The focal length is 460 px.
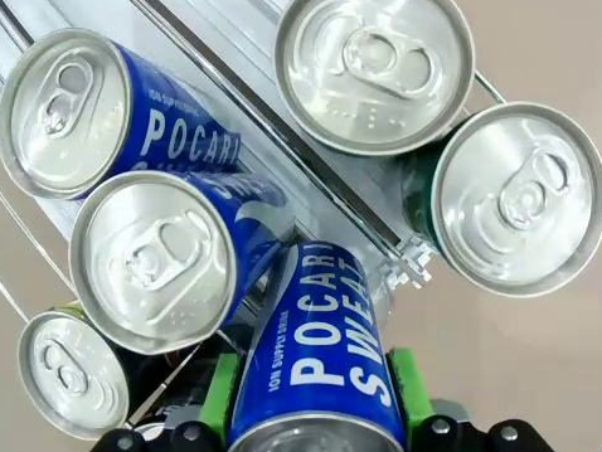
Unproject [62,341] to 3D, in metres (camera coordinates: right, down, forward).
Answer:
(-0.088, 0.042, 0.147)

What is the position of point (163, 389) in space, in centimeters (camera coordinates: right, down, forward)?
(-5.8, 6.8, 17.5)

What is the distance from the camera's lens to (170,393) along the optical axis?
0.564 ft

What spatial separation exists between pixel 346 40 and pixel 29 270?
0.277m

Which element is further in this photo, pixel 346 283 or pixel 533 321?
pixel 533 321

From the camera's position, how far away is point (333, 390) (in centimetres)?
10.4

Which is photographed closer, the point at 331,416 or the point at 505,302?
the point at 331,416

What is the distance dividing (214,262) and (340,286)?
0.058 meters

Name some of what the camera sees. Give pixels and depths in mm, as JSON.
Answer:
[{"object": "blue can", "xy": [314, 344], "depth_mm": 122}]

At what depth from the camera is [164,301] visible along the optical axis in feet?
0.400

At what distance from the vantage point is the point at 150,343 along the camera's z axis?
0.406ft

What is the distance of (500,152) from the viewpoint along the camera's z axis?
0.358 ft

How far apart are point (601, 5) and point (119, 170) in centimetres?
29.6

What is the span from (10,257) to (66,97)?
22.2cm

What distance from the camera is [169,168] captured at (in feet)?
0.505

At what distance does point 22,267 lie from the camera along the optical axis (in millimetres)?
281

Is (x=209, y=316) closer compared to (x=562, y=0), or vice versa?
(x=209, y=316)

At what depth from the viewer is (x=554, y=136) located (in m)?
0.107
